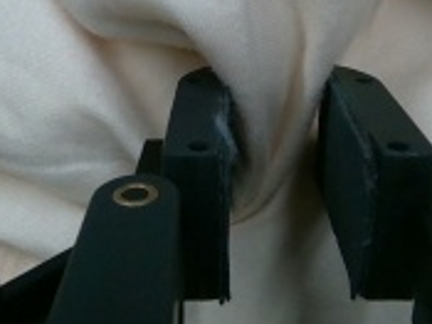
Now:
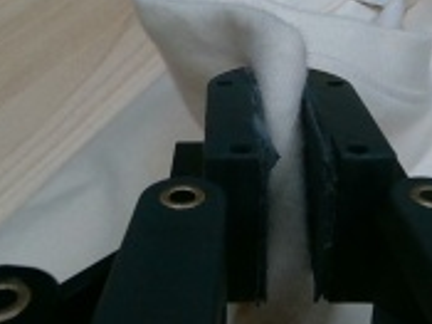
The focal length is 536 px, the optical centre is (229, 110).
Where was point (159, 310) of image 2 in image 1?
on the gripper
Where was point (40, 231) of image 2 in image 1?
out of view
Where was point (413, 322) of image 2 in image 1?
on the gripper
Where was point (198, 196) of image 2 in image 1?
on the gripper
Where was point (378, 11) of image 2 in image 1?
out of view
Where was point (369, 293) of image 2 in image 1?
on the gripper
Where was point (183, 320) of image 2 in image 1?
on the gripper
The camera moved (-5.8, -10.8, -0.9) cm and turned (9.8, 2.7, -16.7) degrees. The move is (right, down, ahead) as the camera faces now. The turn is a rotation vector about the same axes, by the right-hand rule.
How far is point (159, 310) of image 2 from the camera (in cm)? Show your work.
In image 1: it moves with the camera, so can't triangulate
Depth by eye ≈ 5.7 cm
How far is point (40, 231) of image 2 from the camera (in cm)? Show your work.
In image 1: out of view, so can't triangulate
Depth by eye ≈ 18.6 cm
